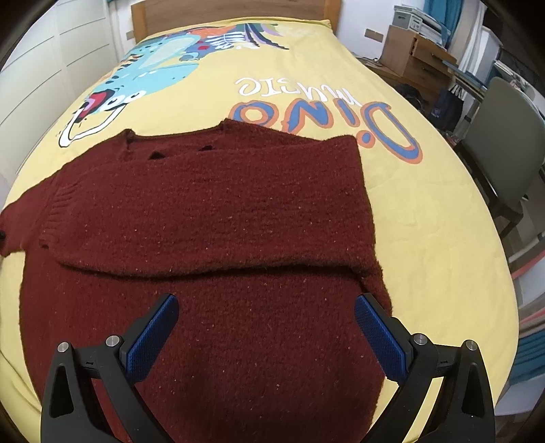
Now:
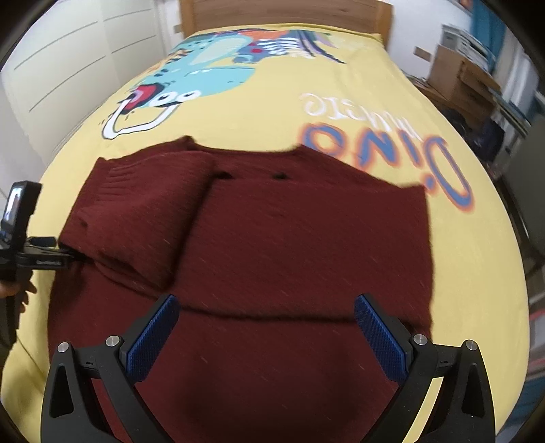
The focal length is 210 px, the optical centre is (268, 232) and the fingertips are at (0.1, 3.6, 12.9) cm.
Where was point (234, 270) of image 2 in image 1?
[162, 234]
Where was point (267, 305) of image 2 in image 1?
[193, 263]
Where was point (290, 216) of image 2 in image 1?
[212, 179]
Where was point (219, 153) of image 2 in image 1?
[155, 139]
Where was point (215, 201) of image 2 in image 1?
[148, 179]
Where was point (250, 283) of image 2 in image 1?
[176, 244]
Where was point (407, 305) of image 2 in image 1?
[344, 248]
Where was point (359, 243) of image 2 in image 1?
[282, 194]
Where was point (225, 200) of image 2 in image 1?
[156, 176]
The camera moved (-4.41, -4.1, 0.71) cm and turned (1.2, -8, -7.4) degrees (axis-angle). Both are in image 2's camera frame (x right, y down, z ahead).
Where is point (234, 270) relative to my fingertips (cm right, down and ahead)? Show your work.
Same point in image 1: (162, 234)
Lens distortion: small
Corrected for the turn = (162, 234) rotated by (-1.2, 8, 7.4) degrees = (197, 227)
Shift in y = 227 - 270 = -43 px
Pixels from centre = 227 - 232 = -5 px
Depth = (focal length * move down - pixels from centre * move ahead) / shift = (210 * (-4.1) - (-5) * 0.71) / (-43) = (-861 - (-3.55)) / (-43) = -857.45 / (-43) = 19.9 cm
Right of the camera = (x - centre x) * depth / focal length = (234 - 268) * 19.9 / 210 = -3.2 cm
Down from the camera = (y - centre y) * depth / focal length = (270 - 232) * 19.9 / 210 = 3.6 cm
Offset = (right, down, depth) - fingertips = (-3.2, 3.6, 19.9) - (0.1, 3.6, 12.9) = (-3.3, 0.0, 7.0) cm
Between the fingers? no
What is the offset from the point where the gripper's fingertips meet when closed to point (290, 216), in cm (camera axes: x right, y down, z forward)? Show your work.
Same point in image 1: (212, 179)
Lens distortion: small
Corrected for the turn = (212, 179) rotated by (-1.2, 8, 7.4) degrees = (249, 180)
Shift in x = 249 - 290 = -41 px
Pixels from centre = 249 - 268 = -19 px
Depth = (focal length * move right - pixels from centre * move ahead) / shift = (210 * (-4.41) - (-19) * 0.71) / (-41) = (-926.1 - (-13.49)) / (-41) = -912.61 / (-41) = 22.3 cm
Right of the camera = (x - centre x) * depth / focal length = (290 - 268) * 22.3 / 210 = 2.3 cm
Down from the camera = (y - centre y) * depth / focal length = (216 - 232) * 22.3 / 210 = -1.7 cm
Offset = (right, down, depth) - fingertips = (2.3, -1.7, 22.3) - (0.1, 3.6, 12.9) = (2.2, -5.3, 9.4) cm
Between the fingers? no
